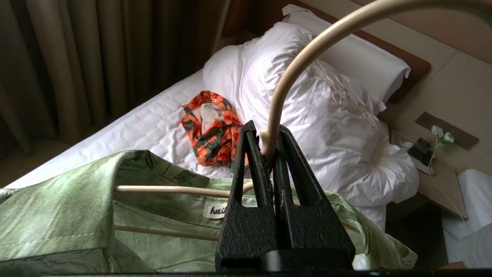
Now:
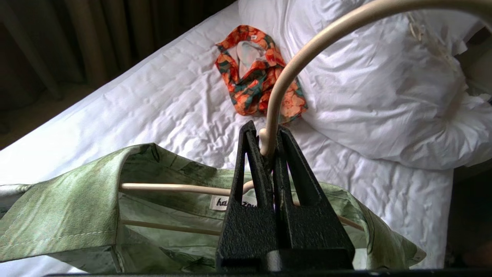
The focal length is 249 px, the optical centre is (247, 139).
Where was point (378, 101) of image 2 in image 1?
[314, 151]
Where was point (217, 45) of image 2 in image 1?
[183, 106]
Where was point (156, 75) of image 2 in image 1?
[129, 133]
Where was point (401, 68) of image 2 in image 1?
[328, 125]
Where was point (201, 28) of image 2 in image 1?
[170, 91]
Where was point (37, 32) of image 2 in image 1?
[17, 93]
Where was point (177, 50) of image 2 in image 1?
[148, 111]
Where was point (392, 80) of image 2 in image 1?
[322, 134]
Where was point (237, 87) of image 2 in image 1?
[199, 142]
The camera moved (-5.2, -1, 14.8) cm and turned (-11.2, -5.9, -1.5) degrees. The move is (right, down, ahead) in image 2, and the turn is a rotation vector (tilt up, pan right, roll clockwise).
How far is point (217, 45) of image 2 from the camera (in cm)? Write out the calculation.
Same point in image 1: (183, 106)
Lens distortion: small
With the camera's turn undone = (183, 106) rotated by (11.2, 5.9, 1.5) degrees = (209, 54)
Disparity in y = 54 - 45 = 9 px, too small to triangulate
Depth by eye ~ 97.2 cm
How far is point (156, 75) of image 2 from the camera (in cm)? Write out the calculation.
Same point in image 1: (129, 133)
Lens distortion: small
With the camera's turn undone = (129, 133) rotated by (11.2, 5.9, 1.5) degrees = (157, 82)
Disparity in y = 82 - 75 = 7 px, too small to triangulate
Depth by eye ~ 84.3 cm
